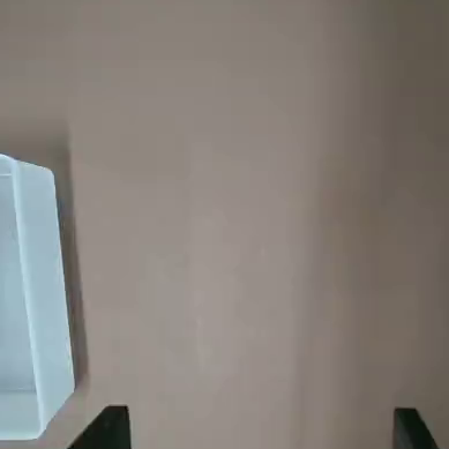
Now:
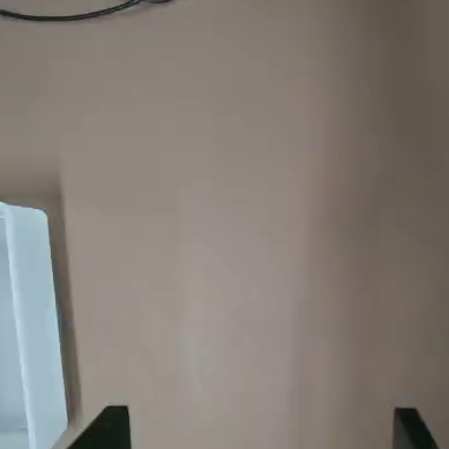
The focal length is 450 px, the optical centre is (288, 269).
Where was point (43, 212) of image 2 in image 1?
[50, 171]
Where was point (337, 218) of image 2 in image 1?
[353, 184]
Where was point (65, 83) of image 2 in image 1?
[72, 35]
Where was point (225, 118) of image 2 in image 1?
[240, 76]
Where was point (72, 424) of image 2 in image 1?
[79, 387]
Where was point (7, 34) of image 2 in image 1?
out of view
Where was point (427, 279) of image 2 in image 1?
[443, 249]
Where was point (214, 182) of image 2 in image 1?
[226, 144]
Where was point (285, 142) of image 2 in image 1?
[301, 103]
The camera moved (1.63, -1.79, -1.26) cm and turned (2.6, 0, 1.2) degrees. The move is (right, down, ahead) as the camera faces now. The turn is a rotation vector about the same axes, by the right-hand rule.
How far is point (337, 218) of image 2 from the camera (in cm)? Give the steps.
In image 1: (353, 184)
Lens distortion: small
Without the rotation = (353, 184) rotated by (-2.6, 0, -1.2) degrees = (351, 204)
Parallax in x = 351 - 337 = 14 px
Pixels from centre = 351 - 288 = 63 px
Depth = (focal length × move right - pixels from centre × move ahead) / parallax = (450 × 1.63 - 63 × (-1.26)) / 14 = (733.5 - (-79.38)) / 14 = 812.88 / 14 = 58.1 cm
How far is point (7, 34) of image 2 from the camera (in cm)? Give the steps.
In image 1: out of view, so can't triangulate
Depth by eye ≈ 55.2 cm
